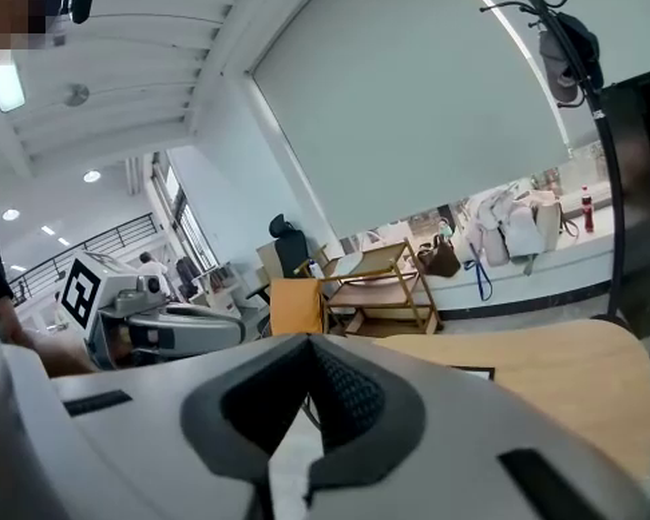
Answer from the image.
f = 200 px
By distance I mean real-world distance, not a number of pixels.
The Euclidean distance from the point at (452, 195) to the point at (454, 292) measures 0.60 metres.
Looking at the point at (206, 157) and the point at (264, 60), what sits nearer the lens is the point at (264, 60).
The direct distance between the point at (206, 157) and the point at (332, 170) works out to 1.67 metres.
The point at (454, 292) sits 1.18 metres from the camera.
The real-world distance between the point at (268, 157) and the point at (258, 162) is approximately 0.14 metres.
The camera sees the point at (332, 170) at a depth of 1.49 metres.
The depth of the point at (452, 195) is 1.10 metres.
